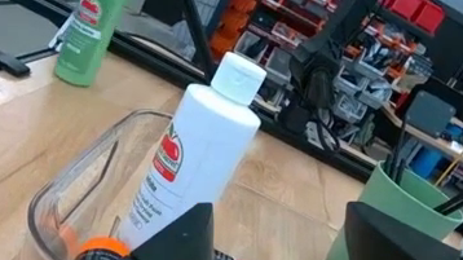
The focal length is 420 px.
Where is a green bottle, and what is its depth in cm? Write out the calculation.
Pixel: (98, 10)
Edges: (76, 10), (115, 25)
Apparent span = sqrt((115 - 76)**2 + (25 - 10)**2) = 42 px
True span ~ 4.6 cm
Depth = focal length * true span / apparent span = 420 * 4.6 / 42 = 46.0 cm
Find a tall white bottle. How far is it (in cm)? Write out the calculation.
Pixel: (211, 131)
Edges: (161, 139), (231, 174)
Apparent span = sqrt((231 - 161)**2 + (174 - 139)**2) = 78 px
True span ~ 4.9 cm
Depth = focal length * true span / apparent span = 420 * 4.9 / 78 = 26.4 cm
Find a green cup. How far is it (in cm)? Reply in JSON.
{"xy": [406, 202], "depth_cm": 34.3}
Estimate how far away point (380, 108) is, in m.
2.08
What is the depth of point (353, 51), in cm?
204.4
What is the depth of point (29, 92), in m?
0.45
